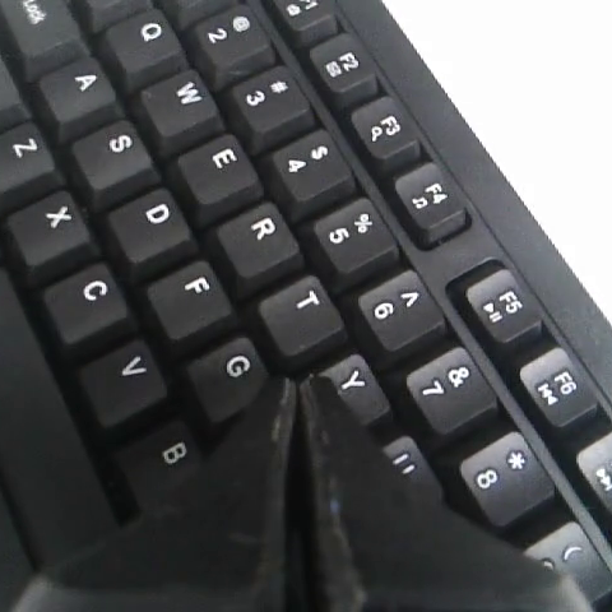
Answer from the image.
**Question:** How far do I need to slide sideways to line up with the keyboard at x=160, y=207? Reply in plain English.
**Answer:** The arm's lateral step to align the jaws with the keyboard is 3cm to the left.

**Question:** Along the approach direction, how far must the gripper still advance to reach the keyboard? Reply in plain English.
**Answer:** Only counting the approach direction, the keyboard is forward of the fingertip plane by 3cm.

